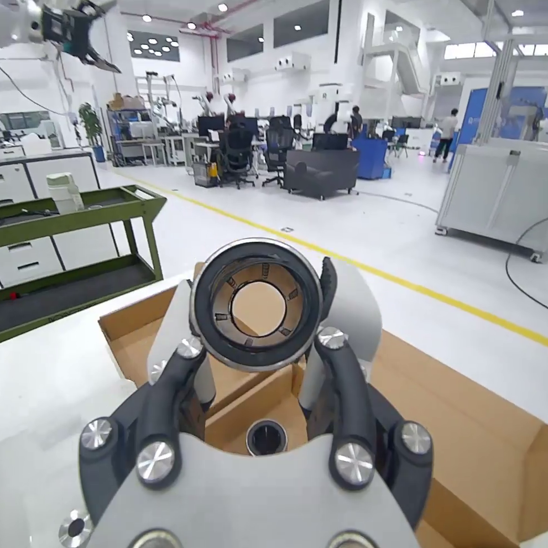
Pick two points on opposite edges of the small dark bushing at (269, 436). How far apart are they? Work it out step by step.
True size ≈ 5.0 cm
Edges: (246, 439), (286, 435)
Size in pixels = √((286 - 246)² + (439 - 435)²) = 40 px
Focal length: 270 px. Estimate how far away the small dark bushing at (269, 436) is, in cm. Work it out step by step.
Depth = focal length · true size / size in pixels = 270 · 5.0 / 40 = 33.8 cm
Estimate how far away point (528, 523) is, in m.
0.24
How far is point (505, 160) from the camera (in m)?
2.12
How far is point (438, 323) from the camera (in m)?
1.49
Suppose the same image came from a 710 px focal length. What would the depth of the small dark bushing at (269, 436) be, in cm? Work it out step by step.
Depth = focal length · true size / size in pixels = 710 · 5.0 / 40 = 88.8 cm
